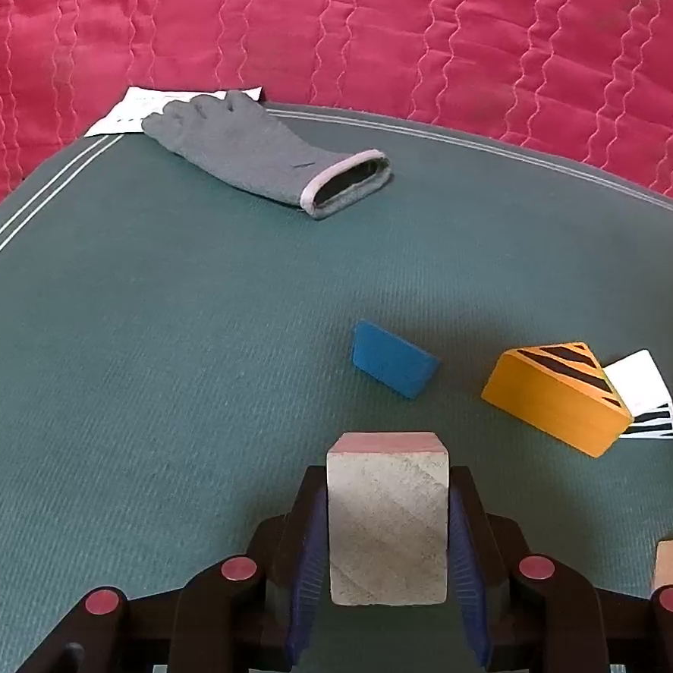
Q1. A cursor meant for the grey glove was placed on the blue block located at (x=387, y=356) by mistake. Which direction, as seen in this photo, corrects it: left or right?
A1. left

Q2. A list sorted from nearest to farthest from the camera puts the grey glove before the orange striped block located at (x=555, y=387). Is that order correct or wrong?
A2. wrong

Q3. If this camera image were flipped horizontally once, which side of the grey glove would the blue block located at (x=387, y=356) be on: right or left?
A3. left

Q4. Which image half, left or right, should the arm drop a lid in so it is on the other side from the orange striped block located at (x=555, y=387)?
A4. left

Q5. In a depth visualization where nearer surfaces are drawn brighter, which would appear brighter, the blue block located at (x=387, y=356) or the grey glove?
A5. the blue block

